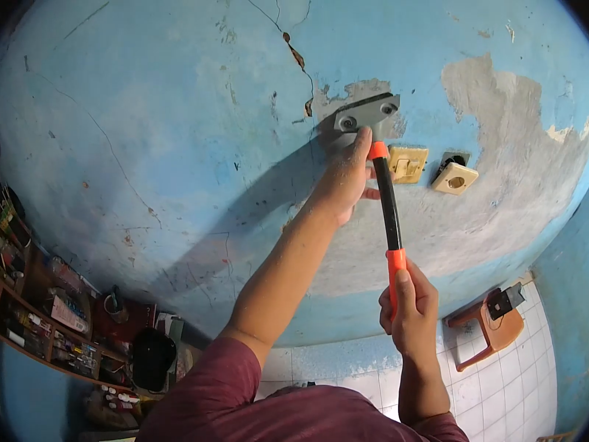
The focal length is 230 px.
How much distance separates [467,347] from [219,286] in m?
1.982

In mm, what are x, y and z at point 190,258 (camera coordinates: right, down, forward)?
(-266, 95, 532)

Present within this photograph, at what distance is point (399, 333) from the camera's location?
0.224 meters

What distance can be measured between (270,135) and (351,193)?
0.147 meters

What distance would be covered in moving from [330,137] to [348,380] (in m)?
1.505

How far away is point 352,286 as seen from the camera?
26.97 inches

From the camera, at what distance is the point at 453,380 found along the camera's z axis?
107.9 cm

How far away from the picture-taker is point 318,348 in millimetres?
1382

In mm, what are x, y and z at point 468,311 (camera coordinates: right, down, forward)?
(1456, 735, 1359)

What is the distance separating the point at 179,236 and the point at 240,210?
0.170 m

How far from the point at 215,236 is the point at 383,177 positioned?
1.193ft

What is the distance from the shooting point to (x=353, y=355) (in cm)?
135.1

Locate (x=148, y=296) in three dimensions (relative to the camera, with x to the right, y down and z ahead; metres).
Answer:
(-0.560, 0.287, 0.704)

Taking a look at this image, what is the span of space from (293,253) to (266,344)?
16.3 cm

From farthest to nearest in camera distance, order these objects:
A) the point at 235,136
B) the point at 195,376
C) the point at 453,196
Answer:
the point at 453,196, the point at 235,136, the point at 195,376

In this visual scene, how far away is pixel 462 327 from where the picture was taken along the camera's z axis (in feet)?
4.397

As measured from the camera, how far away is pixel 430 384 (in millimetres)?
218

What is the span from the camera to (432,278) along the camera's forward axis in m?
0.726

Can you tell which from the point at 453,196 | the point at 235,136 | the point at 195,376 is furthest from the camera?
the point at 453,196

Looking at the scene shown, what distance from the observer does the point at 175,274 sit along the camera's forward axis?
59.0 centimetres

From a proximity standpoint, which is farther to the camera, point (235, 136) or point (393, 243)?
point (235, 136)

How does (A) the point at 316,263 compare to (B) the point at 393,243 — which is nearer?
(B) the point at 393,243
